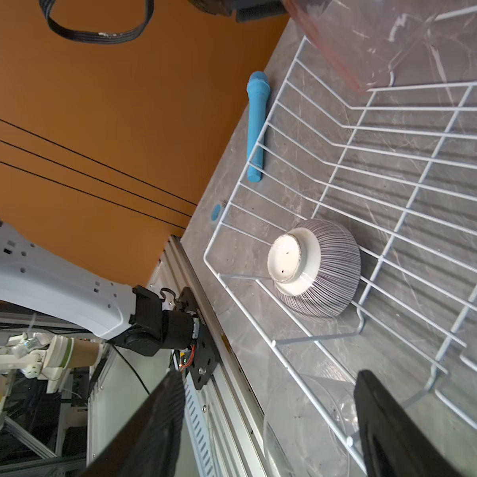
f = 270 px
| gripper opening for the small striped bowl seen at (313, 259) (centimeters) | 9.6 |
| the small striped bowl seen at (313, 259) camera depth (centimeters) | 27.0 |
